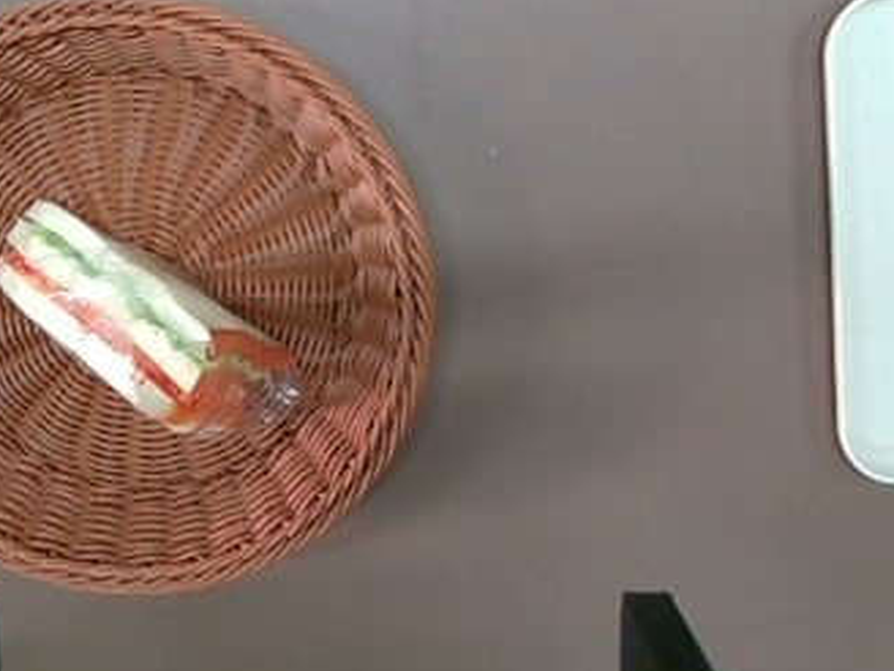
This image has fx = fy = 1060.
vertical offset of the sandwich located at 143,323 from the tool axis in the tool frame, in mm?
Shift 39 mm down.

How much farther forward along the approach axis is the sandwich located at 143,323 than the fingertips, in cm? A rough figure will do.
About 29 cm.

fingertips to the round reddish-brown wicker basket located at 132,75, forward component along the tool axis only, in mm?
386 mm.

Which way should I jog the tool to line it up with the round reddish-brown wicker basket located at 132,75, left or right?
Looks like left.

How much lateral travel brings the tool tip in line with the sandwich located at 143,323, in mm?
That's 90 mm to the left.

